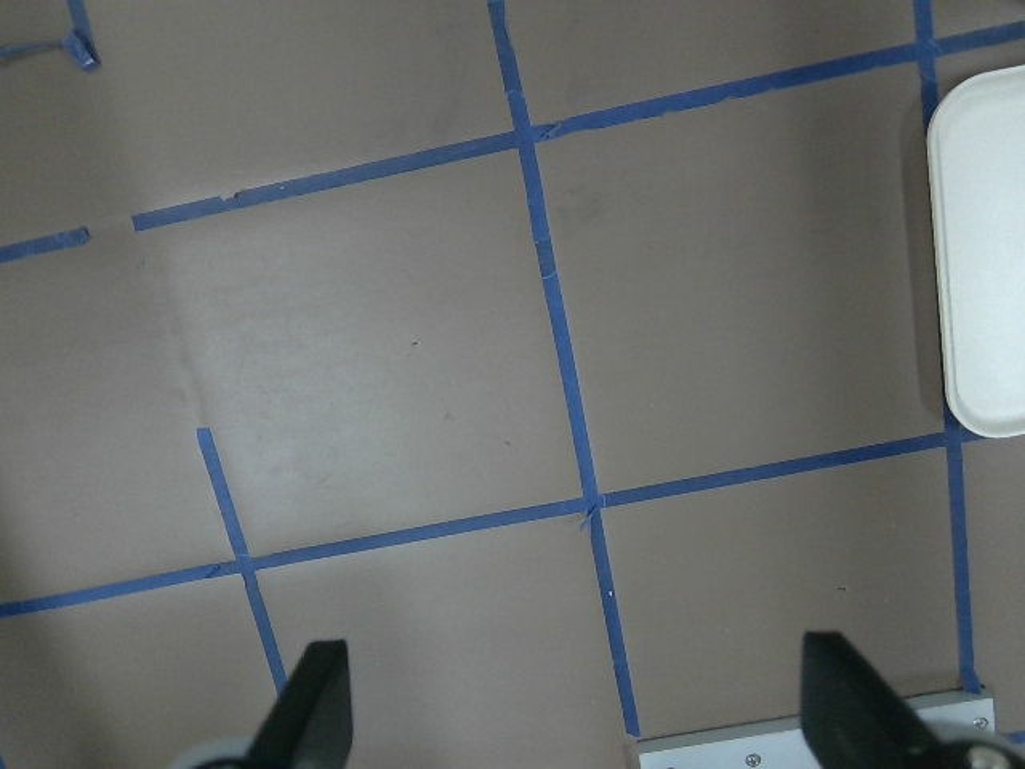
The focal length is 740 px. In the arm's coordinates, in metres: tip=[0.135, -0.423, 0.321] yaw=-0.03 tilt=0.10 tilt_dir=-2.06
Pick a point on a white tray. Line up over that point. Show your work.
White tray: pixel (977, 132)
Where the gripper would land: (557, 383)
Error right in the picture ≈ 0.250 m
Error up in the picture ≈ 0.152 m
Picture right, in the arm's axes = (cos(yaw), sin(yaw)) = (cos(-0.03), sin(-0.03)) = (1.000, -0.030)
Picture up, in the arm's axes = (-sin(yaw), cos(yaw)) = (0.030, 1.000)
Move = error right * picture right + error up * picture up = 0.250 * (1.000, -0.030) + 0.152 * (0.030, 1.000) = (0.255, 0.144) m
Goal = tip + move = (0.135, -0.423) + (0.255, 0.144) = (0.390, -0.279) m
Length of the move = sqrt(0.255^2 + 0.144^2) = 0.293 m
Lined up already (within 0.02 m)? 0.293 >= 0.02, so no
